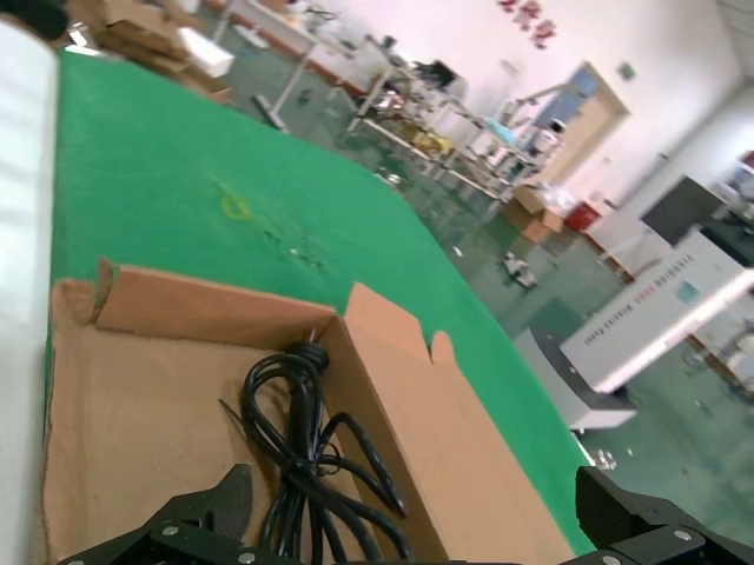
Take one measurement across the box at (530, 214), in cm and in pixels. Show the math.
Actual size ≈ 57.9 cm
Opposite edges: (514, 197), (548, 233)
Size in the image = sqrt((548 - 514)^2 + (233 - 197)^2) = 50 px
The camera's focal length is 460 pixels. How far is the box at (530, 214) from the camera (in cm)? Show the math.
Distance = focal length * actual size / size in the image = 460 * 57.9 / 50 = 532.7 cm
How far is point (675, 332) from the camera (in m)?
2.070
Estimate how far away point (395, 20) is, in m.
4.664
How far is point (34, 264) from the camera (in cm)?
32.1
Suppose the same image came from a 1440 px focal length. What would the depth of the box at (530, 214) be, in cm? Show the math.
Distance = focal length * actual size / size in the image = 1440 * 57.9 / 50 = 1667.5 cm
